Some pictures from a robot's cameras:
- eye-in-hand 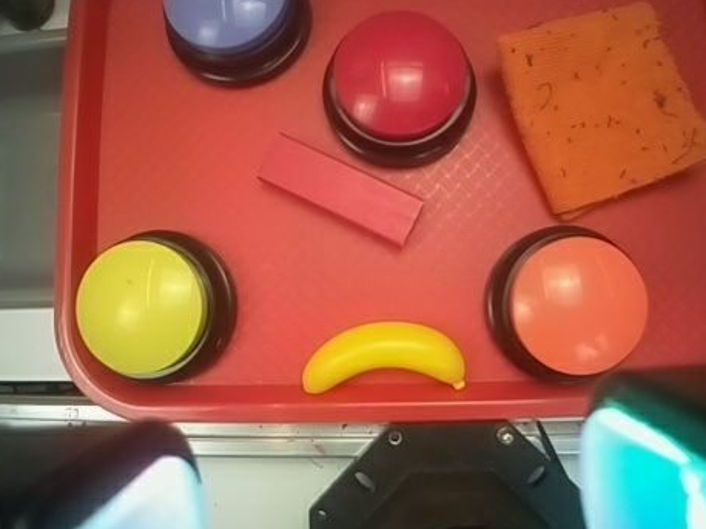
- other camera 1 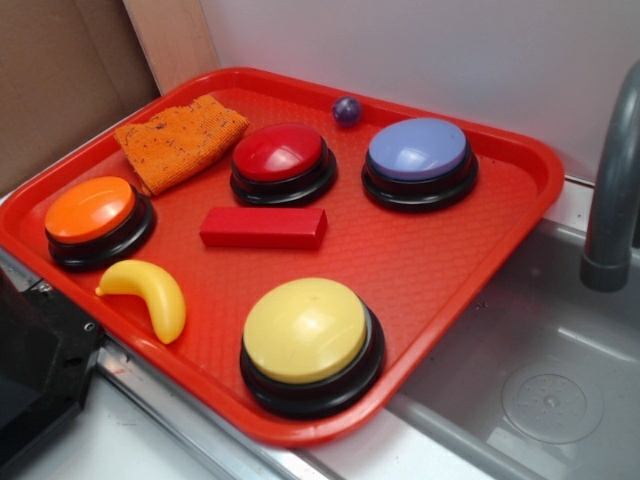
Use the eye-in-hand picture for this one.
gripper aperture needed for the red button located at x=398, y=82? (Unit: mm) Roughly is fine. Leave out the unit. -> 74
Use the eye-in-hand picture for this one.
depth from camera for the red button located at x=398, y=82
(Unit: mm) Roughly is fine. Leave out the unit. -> 270
